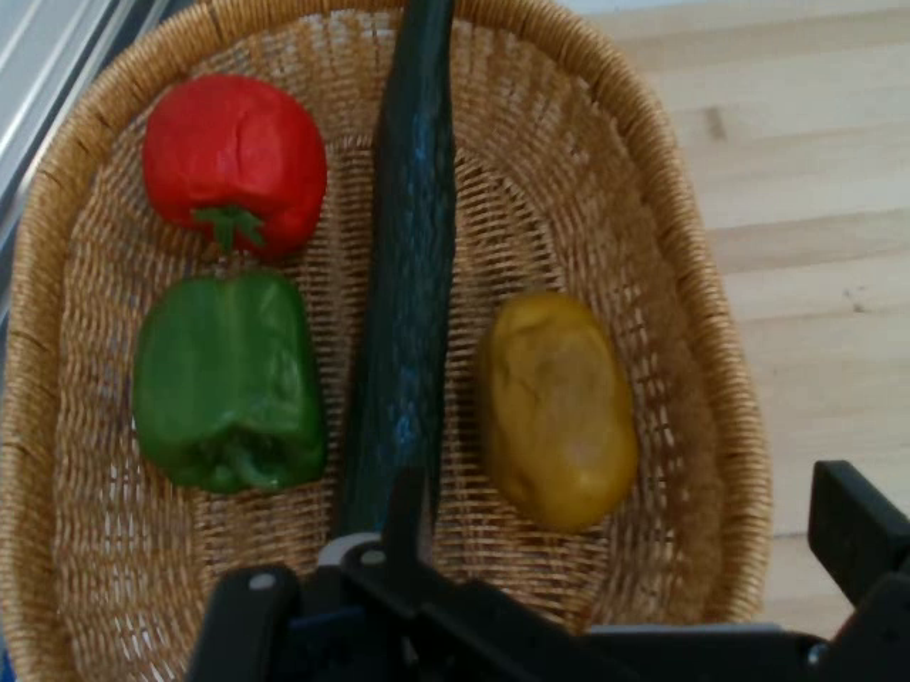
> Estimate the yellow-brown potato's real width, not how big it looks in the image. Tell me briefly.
Approximately 0.058 meters.
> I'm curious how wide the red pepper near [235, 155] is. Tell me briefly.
Roughly 0.078 meters.
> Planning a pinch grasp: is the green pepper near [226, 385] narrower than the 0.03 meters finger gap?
No
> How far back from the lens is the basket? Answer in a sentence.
It's roughly 0.308 meters from the lens.
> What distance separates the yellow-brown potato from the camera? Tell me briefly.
0.308 meters.
